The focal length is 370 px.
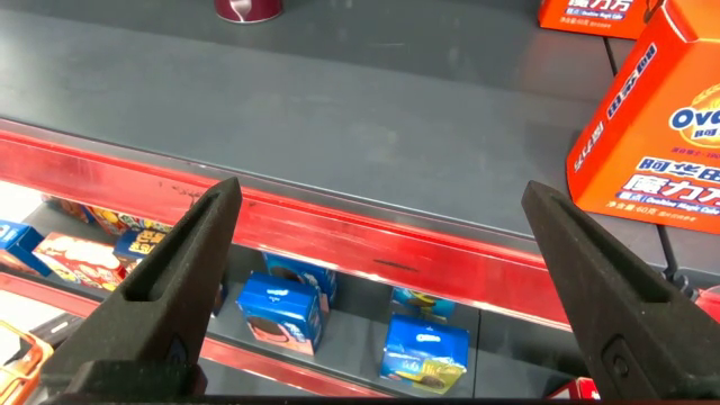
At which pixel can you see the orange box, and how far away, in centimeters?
[664,124], 14.0 centimeters

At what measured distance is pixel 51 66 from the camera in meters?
0.256

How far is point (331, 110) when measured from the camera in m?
0.229

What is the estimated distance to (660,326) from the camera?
0.235 ft

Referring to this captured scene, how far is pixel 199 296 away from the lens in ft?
0.287

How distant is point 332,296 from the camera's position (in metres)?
0.516

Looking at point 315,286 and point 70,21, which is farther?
point 315,286

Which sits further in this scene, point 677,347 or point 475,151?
point 475,151

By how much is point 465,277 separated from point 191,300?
0.426 ft

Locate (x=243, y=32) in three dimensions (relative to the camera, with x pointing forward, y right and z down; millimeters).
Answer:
(291, -93, -134)

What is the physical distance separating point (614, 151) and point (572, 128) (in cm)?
7.7

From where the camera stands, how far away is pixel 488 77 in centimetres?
25.6

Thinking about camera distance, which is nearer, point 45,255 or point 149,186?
point 149,186

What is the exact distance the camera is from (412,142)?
0.212 m

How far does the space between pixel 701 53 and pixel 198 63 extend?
0.270 metres

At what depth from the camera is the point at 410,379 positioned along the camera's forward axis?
43.3 cm

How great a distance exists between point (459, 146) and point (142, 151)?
17.7 cm

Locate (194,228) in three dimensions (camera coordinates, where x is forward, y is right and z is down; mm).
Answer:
(95, -43, 7)
